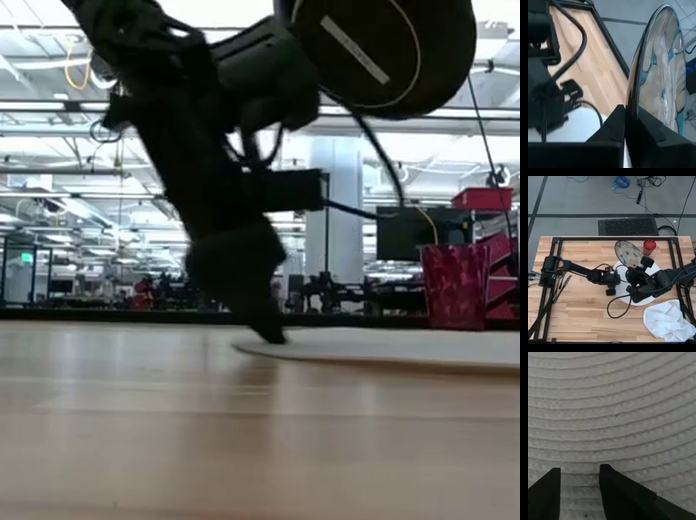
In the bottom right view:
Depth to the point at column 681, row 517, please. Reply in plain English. In this image, the depth of the point at column 681, row 517 is roughly 6.6 cm.
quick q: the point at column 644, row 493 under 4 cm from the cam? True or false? False.
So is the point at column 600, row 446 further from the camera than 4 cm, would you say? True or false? True.
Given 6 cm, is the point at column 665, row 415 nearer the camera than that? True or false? False.
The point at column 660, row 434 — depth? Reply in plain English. From the viewpoint of this photo, the point at column 660, row 434 is 11.4 cm away.
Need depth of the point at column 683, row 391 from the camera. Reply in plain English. From the viewpoint of this photo, the point at column 683, row 391 is 11.4 cm away.
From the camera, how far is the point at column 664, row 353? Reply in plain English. The point at column 664, row 353 lies at roughly 11.5 cm from the camera.
